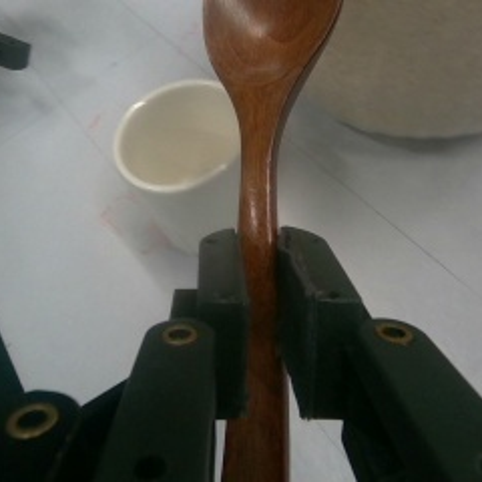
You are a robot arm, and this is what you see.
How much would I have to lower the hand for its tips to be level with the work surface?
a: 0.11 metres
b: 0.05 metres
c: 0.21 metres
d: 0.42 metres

a

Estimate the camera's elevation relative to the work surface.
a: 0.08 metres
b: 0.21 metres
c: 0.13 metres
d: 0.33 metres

b

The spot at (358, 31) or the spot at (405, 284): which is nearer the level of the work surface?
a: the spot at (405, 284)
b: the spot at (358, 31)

a

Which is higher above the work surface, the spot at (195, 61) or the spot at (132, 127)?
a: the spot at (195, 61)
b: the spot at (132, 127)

b

